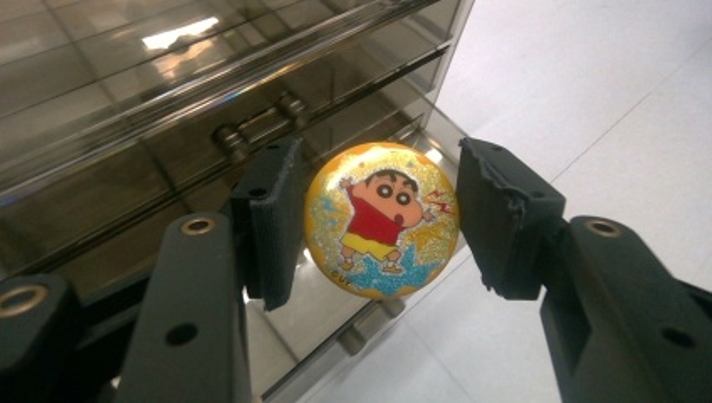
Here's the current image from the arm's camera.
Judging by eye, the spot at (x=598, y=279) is 6.1 centimetres from the camera.
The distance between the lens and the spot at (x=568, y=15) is 32.8 centimetres.
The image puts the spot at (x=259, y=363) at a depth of 16.4 centimetres.
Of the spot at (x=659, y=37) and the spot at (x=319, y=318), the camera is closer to the spot at (x=319, y=318).
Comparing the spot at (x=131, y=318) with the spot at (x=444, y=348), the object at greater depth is the spot at (x=444, y=348).
